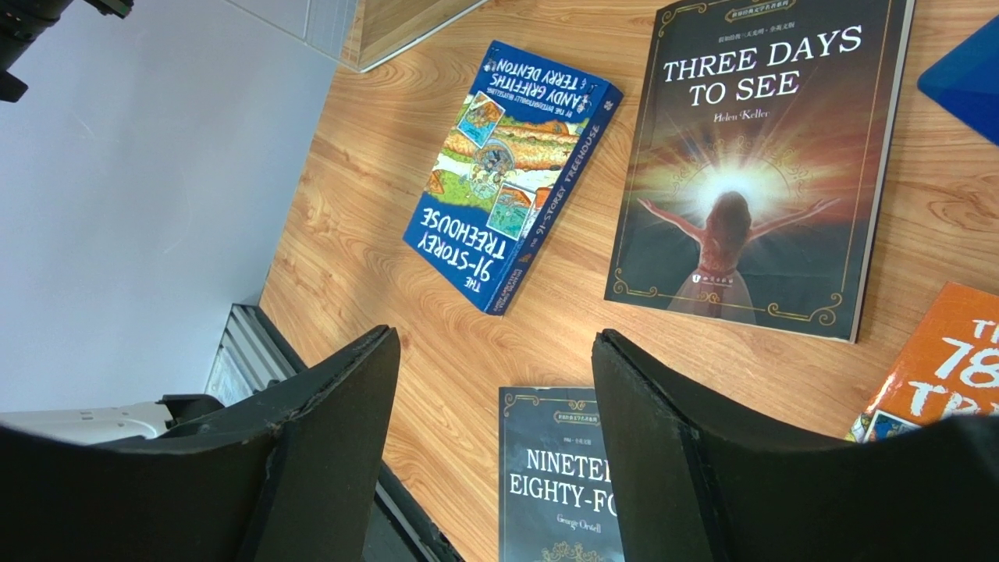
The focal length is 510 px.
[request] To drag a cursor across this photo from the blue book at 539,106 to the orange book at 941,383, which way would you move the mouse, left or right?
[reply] Right
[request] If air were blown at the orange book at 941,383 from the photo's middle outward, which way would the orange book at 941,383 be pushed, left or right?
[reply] Right
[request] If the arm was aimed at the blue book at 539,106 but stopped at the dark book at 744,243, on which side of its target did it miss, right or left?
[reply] Right
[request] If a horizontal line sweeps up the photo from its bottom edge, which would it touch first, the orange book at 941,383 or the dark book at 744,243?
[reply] The orange book
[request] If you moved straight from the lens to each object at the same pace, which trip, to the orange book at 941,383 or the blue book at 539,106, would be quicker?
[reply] The orange book
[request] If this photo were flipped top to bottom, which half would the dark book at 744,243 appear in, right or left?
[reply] Right
